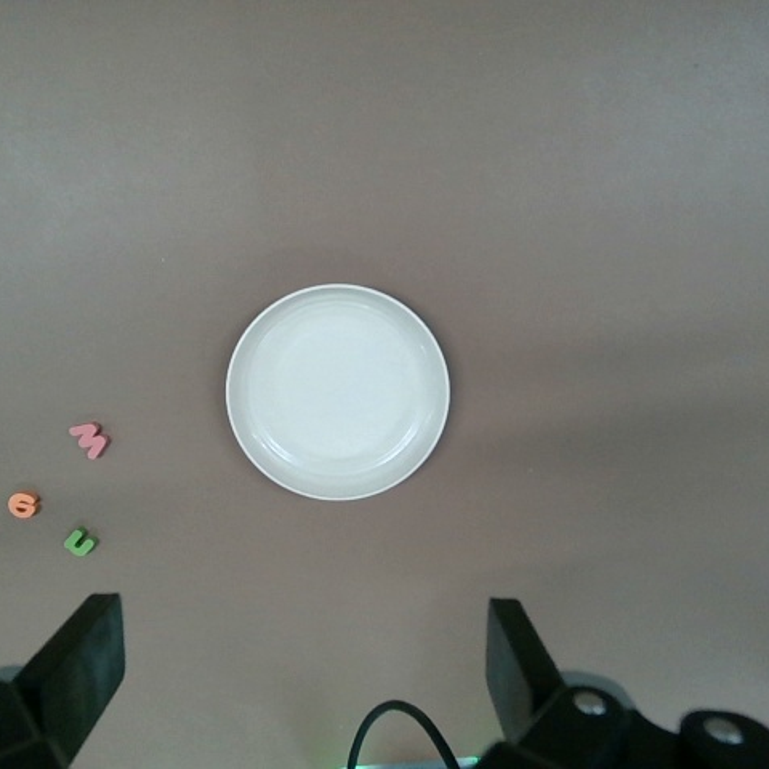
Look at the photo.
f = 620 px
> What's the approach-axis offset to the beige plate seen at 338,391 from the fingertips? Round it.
About 0.41 m, forward only.
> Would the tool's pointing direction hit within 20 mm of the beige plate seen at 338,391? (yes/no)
Yes
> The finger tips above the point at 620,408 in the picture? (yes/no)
No.
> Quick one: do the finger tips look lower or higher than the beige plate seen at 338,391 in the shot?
In the shot, the finger tips appear lower than the beige plate seen at 338,391.
